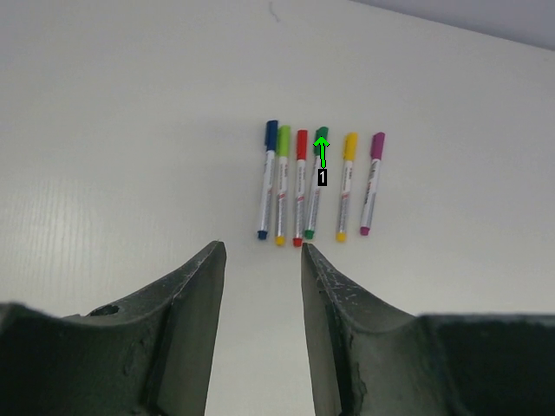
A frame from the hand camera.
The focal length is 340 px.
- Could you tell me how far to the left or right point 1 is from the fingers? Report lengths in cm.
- Close to 4.9 cm to the right.
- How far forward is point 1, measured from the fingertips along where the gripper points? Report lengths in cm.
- Still 24.3 cm.
